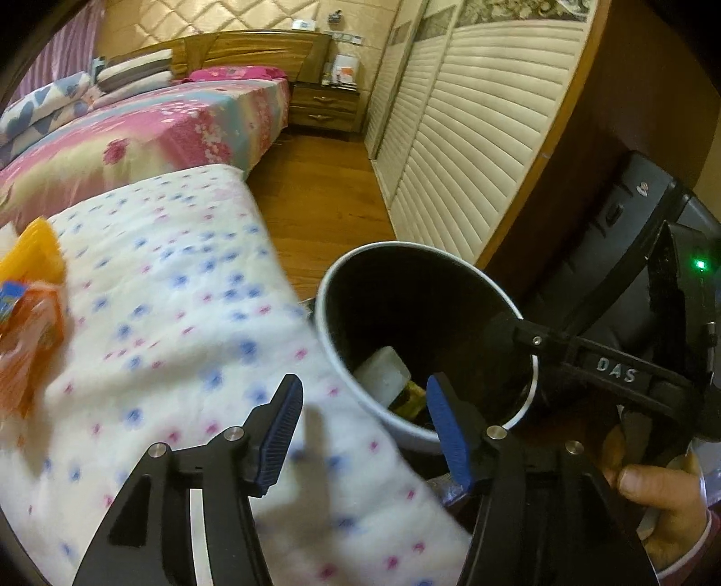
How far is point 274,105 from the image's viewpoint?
3.897ft

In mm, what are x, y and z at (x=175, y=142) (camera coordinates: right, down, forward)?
(-414, -368, 422)

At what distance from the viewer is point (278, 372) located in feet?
0.46

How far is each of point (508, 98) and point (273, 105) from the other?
1.31 metres

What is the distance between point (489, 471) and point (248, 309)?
5.96 inches

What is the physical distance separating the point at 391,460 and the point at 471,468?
7.2cm

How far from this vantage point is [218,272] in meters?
0.17

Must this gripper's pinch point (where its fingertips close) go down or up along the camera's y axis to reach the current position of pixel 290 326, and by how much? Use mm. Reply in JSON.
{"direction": "up", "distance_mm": 25}

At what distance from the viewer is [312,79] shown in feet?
5.32

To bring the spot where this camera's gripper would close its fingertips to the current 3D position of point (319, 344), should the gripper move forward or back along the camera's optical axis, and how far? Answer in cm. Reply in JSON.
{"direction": "forward", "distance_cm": 3.7}

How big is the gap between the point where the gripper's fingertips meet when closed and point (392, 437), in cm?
5.2

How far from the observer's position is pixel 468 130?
0.62 m

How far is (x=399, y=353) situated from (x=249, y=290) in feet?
0.74

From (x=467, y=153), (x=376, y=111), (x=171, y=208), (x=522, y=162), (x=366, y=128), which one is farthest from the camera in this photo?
(x=366, y=128)

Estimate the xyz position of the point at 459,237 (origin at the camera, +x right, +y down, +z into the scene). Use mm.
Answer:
(249, -189, 683)

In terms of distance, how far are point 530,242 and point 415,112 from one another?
0.94 m

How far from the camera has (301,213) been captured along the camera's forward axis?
110.3cm

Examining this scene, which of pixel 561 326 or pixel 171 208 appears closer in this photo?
pixel 171 208

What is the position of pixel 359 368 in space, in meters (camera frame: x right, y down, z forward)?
(-0.005, 0.064, 0.296)

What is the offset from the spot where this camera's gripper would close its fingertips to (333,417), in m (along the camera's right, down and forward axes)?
(-0.015, 0.020, 0.003)

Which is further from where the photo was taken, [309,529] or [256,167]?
[256,167]

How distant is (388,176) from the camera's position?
4.392 feet

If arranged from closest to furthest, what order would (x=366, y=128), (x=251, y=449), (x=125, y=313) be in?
(x=251, y=449) → (x=125, y=313) → (x=366, y=128)

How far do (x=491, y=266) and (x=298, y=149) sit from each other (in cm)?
164.2

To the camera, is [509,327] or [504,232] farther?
[504,232]

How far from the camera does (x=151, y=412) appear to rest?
10.4 cm

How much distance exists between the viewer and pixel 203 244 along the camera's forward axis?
0.18 m
